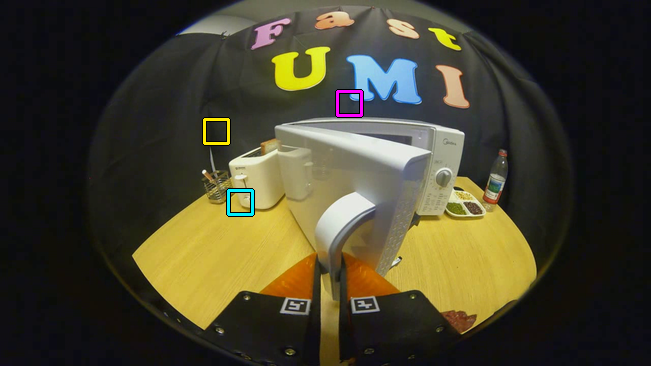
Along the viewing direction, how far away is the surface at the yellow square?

approximately 0.791 meters

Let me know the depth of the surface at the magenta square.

approximately 0.662 meters

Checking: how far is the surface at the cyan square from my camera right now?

approximately 0.438 meters

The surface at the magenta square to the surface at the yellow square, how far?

approximately 0.796 meters

